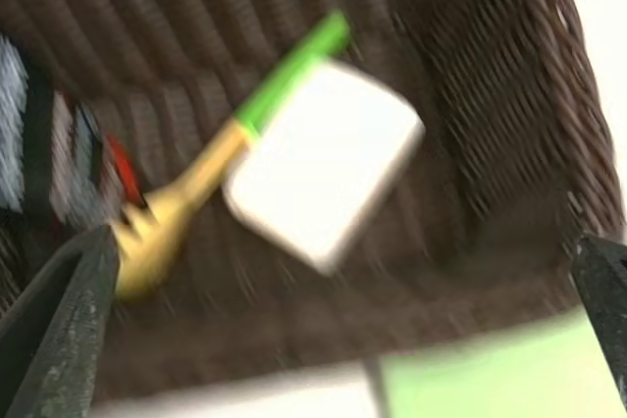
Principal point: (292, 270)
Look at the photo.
Using a camera-centered coordinate system with x right, y down, z forward, where is the white soap bar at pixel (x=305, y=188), in mm?
=> (6, -37, 295)
position of the green handle wrt camera, x right, y down, z forward, units mm?
=> (16, -117, 339)
